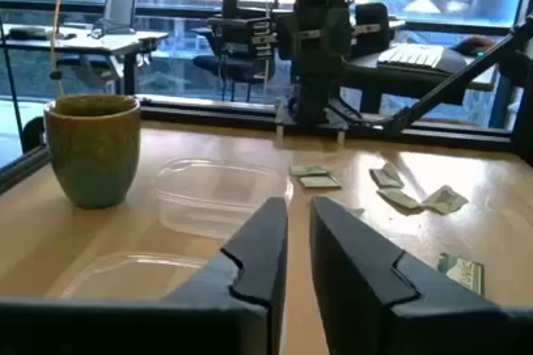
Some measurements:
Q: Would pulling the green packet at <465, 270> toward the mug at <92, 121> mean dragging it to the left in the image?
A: yes
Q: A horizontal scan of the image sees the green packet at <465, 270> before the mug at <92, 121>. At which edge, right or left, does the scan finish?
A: left
